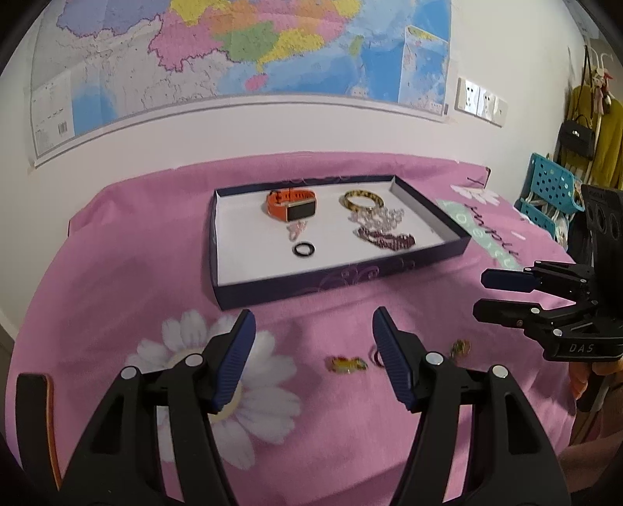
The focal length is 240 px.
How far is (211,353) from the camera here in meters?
0.080

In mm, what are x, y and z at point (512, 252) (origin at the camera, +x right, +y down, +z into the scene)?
(325, 1, 290)

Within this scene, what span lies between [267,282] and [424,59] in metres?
0.527

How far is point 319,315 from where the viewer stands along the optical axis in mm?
198

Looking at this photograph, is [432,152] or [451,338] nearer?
[451,338]

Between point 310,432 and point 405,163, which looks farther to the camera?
point 405,163

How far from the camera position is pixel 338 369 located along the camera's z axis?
0.156 metres

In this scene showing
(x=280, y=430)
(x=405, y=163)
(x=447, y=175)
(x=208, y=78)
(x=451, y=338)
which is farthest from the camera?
(x=447, y=175)

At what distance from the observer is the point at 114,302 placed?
0.179 metres

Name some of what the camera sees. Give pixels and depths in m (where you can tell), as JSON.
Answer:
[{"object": "dark bead bracelet", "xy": [386, 238]}, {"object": "orange watch", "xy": [292, 204], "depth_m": 0.291}, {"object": "dark blue tray", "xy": [350, 278], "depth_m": 0.218}, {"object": "black ring", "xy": [303, 250]}, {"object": "gold bangle", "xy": [362, 201]}, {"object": "pink cloth", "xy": [155, 233], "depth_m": 0.271}]

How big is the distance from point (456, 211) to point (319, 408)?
37.0 cm

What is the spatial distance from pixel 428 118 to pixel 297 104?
0.982ft

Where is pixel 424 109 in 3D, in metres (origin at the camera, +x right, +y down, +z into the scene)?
(0.245, -0.312, 0.418)

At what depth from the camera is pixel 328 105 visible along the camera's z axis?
37.2 cm

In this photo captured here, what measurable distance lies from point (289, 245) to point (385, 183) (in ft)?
0.743

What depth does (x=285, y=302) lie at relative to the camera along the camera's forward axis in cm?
20.6

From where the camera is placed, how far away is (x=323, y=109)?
37.5 cm

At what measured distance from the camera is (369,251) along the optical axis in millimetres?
269
